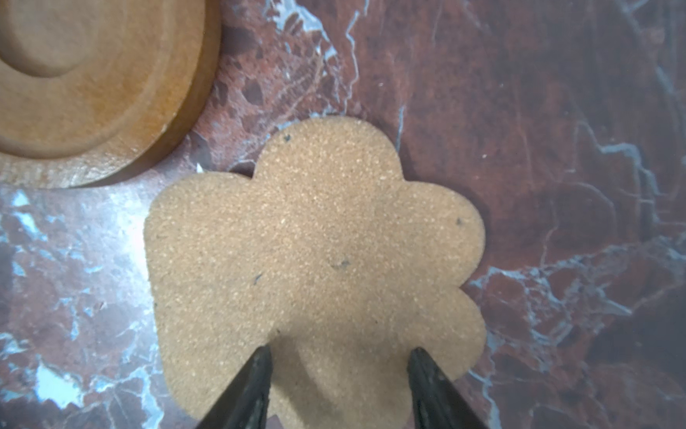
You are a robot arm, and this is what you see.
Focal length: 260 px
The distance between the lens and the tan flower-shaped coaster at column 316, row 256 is 9.5 centimetres.
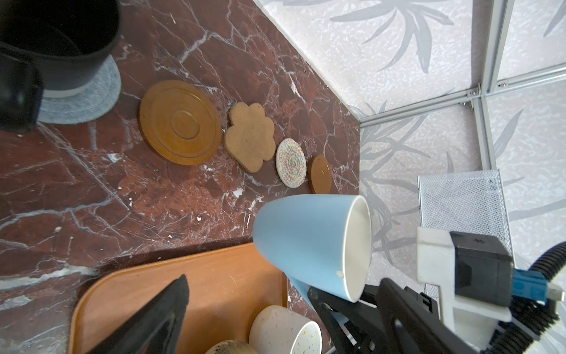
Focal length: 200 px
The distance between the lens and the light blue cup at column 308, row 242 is 16.5 centimetres.
